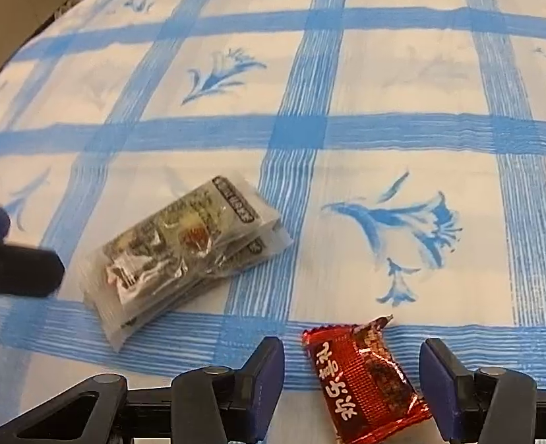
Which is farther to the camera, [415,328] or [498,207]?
[498,207]

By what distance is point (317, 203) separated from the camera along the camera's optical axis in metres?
0.22

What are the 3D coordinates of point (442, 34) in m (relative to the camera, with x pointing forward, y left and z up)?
(0.289, -0.106, 0.122)

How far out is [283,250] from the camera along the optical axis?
0.21m

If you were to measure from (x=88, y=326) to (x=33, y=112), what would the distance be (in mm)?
194

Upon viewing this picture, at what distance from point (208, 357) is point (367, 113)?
5.84 inches

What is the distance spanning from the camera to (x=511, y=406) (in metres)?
0.07

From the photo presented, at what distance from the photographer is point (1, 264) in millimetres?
149

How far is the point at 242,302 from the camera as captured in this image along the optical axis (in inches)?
7.70

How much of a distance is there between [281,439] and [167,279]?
0.238 ft

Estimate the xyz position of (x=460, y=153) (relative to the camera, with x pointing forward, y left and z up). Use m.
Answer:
(0.223, -0.089, 0.033)

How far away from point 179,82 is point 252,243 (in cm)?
15.2

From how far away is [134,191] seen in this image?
0.25 metres

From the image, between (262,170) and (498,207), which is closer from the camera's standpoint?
(498,207)

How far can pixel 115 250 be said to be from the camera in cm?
19.8

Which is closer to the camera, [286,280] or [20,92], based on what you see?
[286,280]

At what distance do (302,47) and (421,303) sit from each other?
19.2cm

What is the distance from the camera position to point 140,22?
372 mm

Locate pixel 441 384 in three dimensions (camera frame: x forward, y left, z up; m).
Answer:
(0.102, -0.037, -0.037)

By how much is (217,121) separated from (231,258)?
0.333 feet

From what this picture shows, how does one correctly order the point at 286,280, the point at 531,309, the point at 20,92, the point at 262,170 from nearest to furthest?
the point at 531,309 < the point at 286,280 < the point at 262,170 < the point at 20,92

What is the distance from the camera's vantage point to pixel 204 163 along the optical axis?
9.82 inches

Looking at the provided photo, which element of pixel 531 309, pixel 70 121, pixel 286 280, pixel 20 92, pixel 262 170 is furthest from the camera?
pixel 20 92
